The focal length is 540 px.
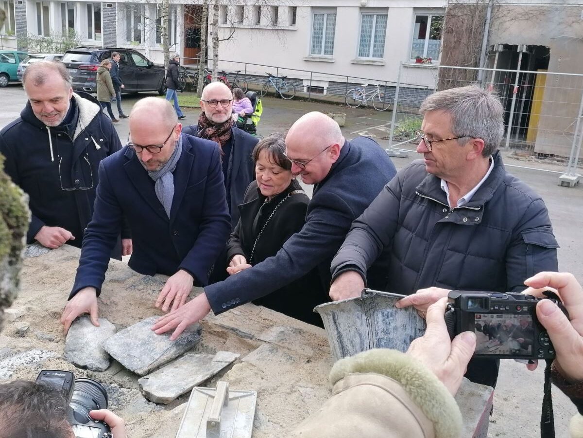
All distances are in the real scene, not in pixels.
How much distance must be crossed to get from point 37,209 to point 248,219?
58.9 inches

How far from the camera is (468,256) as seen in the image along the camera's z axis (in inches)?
85.6

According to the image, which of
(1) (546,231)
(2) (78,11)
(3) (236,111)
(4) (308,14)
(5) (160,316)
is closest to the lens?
(1) (546,231)

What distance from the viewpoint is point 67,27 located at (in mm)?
29547

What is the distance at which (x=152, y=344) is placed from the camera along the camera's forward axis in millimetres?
2420

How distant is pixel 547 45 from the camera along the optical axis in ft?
36.9

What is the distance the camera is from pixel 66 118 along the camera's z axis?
345 cm

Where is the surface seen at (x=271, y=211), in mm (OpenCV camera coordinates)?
(-112, -39, 3002)

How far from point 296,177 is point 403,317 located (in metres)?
1.28

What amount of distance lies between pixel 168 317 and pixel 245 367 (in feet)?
1.59

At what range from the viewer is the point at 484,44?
1214 centimetres

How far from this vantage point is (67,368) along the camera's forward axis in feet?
7.59

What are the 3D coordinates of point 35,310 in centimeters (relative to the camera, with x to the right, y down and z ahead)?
(-132, 47, 279)

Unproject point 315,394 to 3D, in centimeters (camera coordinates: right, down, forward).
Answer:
(9, 66, 203)

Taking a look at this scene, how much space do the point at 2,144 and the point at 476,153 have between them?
278cm

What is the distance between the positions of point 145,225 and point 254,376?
115 centimetres

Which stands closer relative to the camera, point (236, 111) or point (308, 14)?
point (236, 111)

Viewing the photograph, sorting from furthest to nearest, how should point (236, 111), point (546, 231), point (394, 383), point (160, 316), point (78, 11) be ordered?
point (78, 11)
point (236, 111)
point (160, 316)
point (546, 231)
point (394, 383)

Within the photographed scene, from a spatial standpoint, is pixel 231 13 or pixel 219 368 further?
pixel 231 13

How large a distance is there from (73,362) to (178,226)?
2.81 ft

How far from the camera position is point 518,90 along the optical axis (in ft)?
34.6

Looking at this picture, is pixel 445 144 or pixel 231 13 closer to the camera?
pixel 445 144

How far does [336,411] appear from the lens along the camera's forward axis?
912mm
